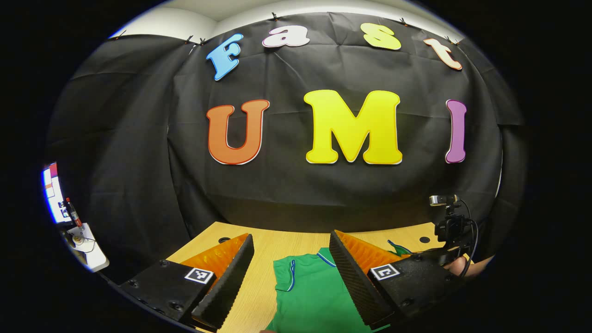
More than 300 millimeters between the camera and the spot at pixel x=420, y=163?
yep
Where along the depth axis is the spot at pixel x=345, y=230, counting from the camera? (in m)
~0.555 meters
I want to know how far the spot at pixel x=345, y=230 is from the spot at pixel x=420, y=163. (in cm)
~44.7 centimeters
